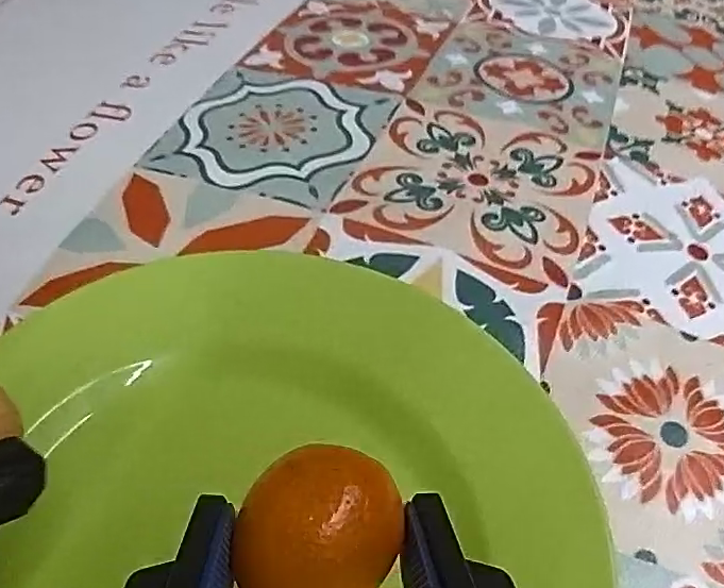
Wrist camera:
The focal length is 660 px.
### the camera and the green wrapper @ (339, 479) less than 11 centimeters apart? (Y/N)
I can't answer that: there isn't a green wrapper in the photo.

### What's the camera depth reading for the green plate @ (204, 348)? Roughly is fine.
Around 21 centimeters.

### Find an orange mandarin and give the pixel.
(319, 533)

